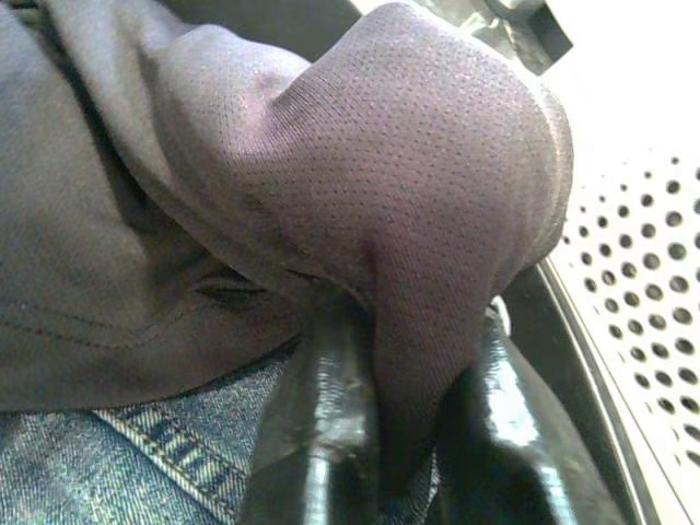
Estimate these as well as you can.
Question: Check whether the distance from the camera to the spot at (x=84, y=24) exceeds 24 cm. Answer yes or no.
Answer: no

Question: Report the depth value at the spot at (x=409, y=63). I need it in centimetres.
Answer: approx. 6.2 cm

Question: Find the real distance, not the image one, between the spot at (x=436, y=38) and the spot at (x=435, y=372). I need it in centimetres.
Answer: approx. 4.7 cm

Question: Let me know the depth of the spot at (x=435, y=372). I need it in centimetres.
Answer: approx. 6.0 cm

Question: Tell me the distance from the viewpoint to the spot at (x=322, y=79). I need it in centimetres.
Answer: approx. 6.5 cm

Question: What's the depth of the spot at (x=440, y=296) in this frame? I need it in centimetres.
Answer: approx. 5.8 cm

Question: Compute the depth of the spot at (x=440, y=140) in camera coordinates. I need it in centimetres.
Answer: approx. 5.9 cm

